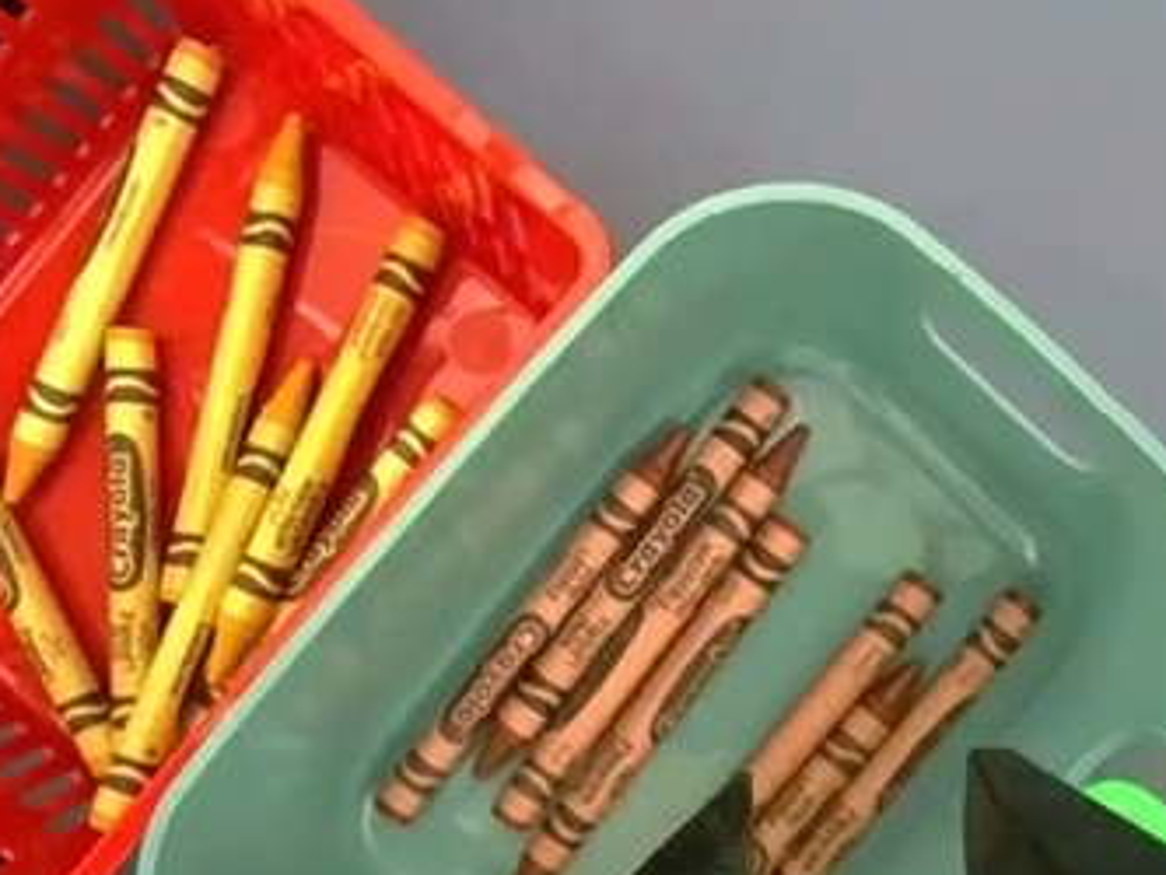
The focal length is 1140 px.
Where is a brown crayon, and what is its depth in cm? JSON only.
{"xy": [632, 495], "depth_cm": 20.5}
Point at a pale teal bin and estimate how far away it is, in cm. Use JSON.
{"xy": [982, 477], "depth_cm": 20.7}
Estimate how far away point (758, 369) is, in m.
0.21
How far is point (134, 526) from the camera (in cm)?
20.6
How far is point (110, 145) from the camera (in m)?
0.21
